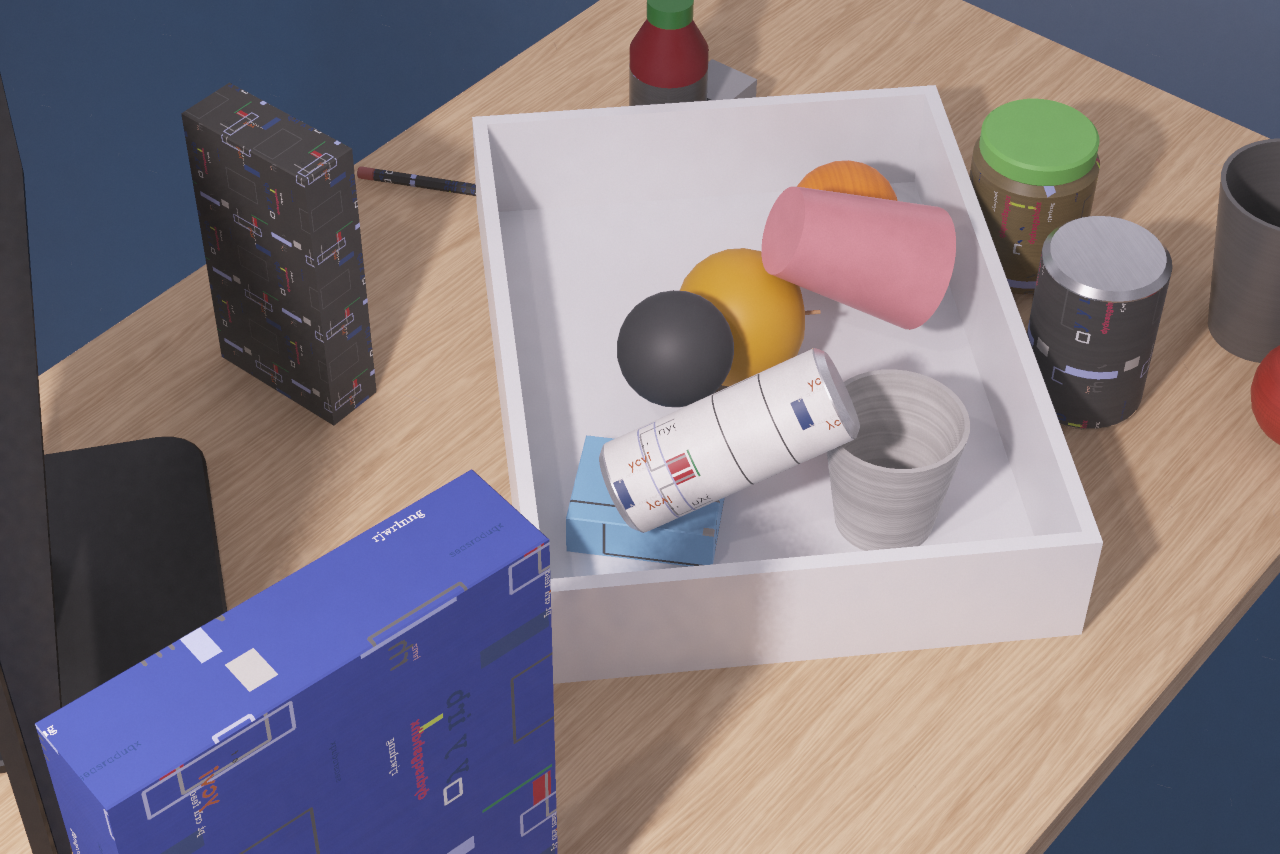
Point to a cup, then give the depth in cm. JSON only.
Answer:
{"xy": [862, 252], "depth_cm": 128.1}

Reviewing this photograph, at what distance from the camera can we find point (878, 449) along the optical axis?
1281 millimetres

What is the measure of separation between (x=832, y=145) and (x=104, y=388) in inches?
19.27

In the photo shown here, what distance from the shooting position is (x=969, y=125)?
1.544 m

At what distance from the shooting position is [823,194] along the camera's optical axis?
128.8cm

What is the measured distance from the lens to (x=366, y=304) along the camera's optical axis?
1.300 metres

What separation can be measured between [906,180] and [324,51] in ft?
5.829

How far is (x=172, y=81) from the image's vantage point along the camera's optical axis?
3.069 m

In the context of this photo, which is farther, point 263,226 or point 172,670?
point 263,226

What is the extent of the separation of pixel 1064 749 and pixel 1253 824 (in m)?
1.146

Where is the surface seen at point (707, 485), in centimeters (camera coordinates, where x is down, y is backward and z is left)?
(3.1, -119.0, -3.6)

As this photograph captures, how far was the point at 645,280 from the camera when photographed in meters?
1.422

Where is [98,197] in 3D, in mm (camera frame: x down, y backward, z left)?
(-296, -2892, 698)

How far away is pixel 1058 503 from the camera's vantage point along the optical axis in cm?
121.7

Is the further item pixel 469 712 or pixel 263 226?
pixel 263 226

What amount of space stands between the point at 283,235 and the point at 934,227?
1.222ft

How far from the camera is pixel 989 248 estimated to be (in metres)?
1.337

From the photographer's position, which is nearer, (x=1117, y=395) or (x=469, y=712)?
(x=469, y=712)
